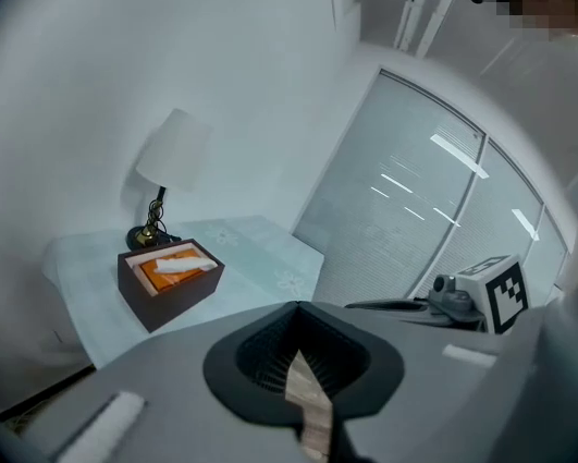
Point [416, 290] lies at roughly 1078 millimeters from the camera.
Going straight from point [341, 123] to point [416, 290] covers 1479 millimeters.
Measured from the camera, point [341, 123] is 1104 millimeters away.
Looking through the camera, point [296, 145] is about 1209 millimeters away.
